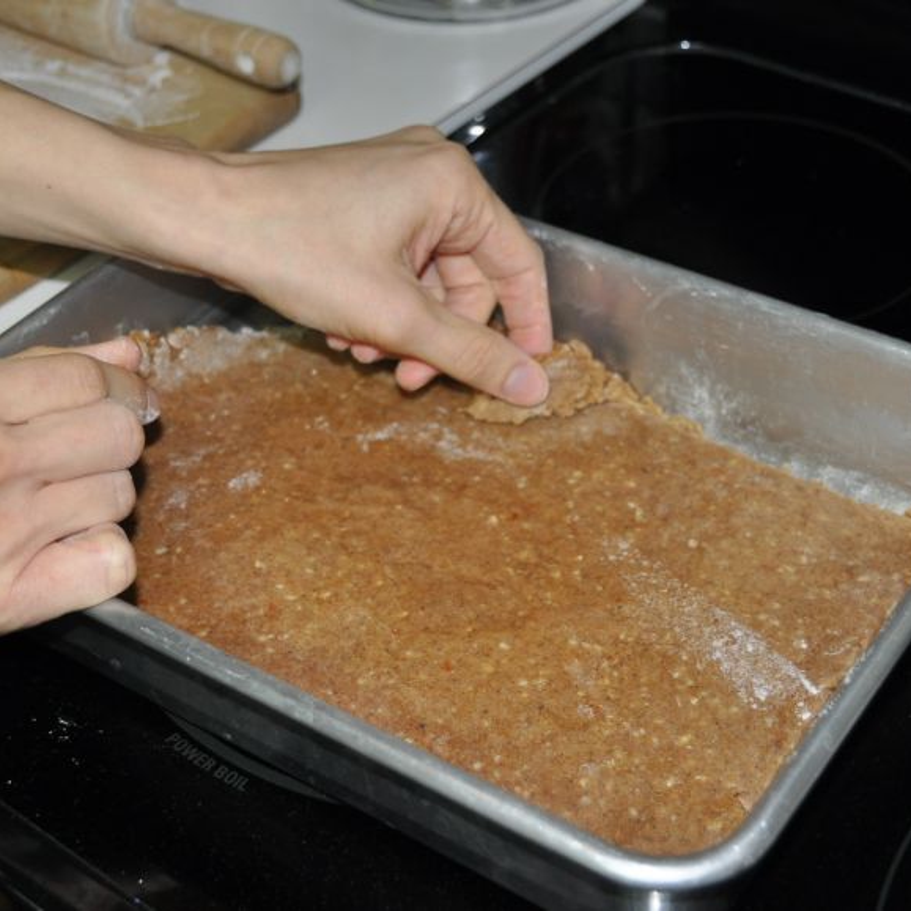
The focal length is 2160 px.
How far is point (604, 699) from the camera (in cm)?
72.9
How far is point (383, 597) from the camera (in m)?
0.765
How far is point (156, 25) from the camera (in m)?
0.981
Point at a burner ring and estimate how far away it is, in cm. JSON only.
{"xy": [759, 206], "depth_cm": 94.2}
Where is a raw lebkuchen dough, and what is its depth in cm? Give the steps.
Pixel: (512, 575)
Edges: (147, 461), (839, 675)
Size in pixels = sqrt((839 - 147)**2 + (675 - 461)**2) = 724 px
Actual size ~ 26.0 cm
Distance from the camera = focal length * actual size / size in pixels = 2160 * 26.0 / 724 = 77.6 cm
